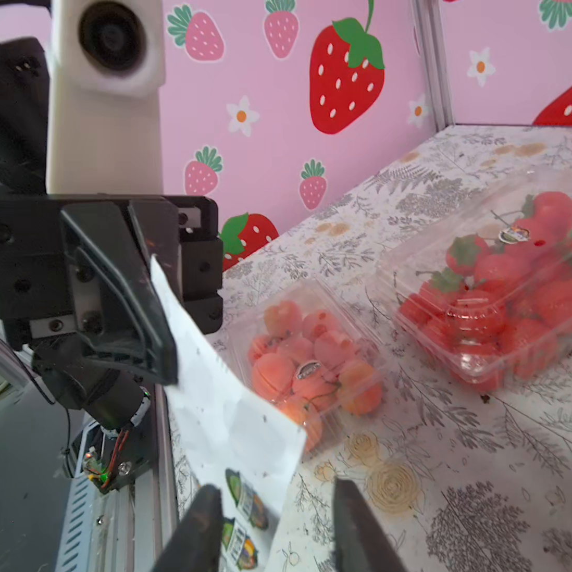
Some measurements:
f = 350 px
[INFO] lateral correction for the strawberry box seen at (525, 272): Right
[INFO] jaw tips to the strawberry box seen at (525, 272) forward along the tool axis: 208 millimeters
